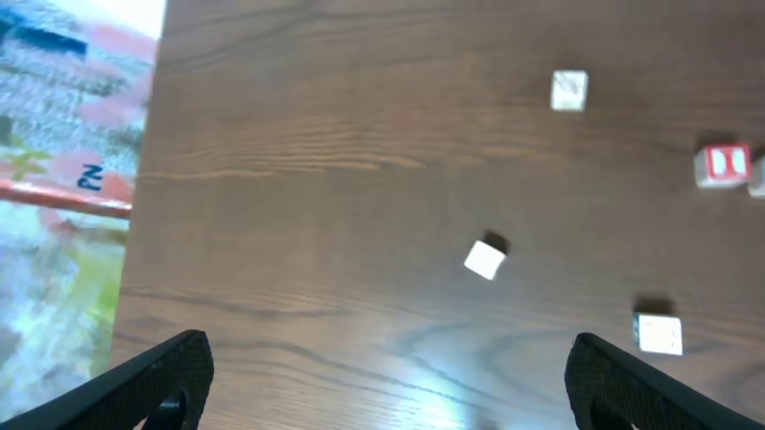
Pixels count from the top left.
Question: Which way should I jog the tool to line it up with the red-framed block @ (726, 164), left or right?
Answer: The answer is right.

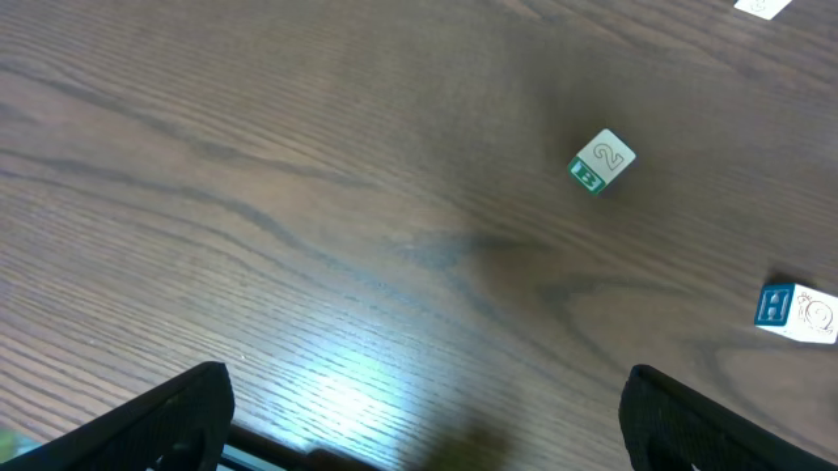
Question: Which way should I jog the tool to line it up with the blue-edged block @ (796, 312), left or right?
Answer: The answer is right.

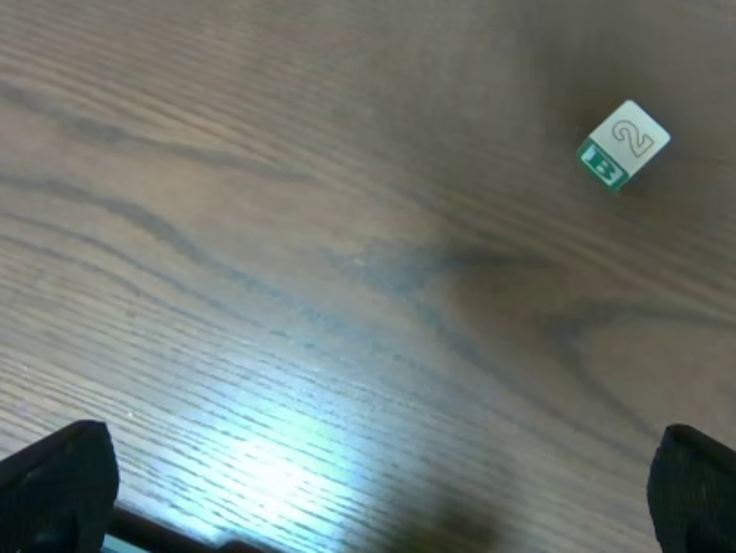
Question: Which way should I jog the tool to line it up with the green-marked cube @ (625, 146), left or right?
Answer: The answer is right.

